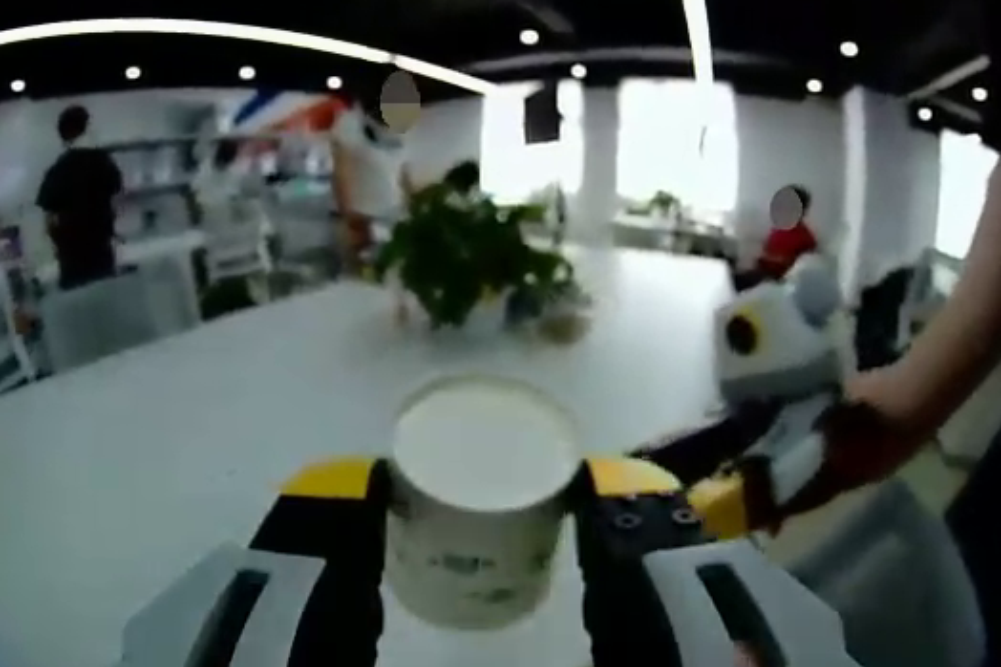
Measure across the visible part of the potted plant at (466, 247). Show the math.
True span ~ 36.1 cm
Opposite edges: (411, 198), (536, 310)
Span in pixels = sqrt((536 - 411)**2 + (310 - 198)**2) = 168 px
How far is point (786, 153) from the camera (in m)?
3.639
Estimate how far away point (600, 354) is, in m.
0.771
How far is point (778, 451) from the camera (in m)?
0.144
